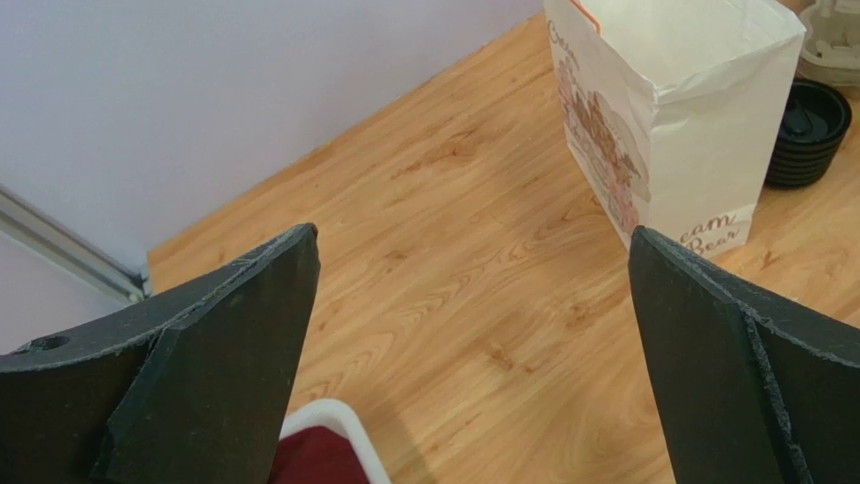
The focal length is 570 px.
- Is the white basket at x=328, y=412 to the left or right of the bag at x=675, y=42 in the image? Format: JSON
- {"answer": "left"}
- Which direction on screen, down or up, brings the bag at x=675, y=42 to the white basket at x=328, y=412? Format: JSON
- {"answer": "down"}
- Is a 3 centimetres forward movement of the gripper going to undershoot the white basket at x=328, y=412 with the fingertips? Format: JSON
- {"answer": true}
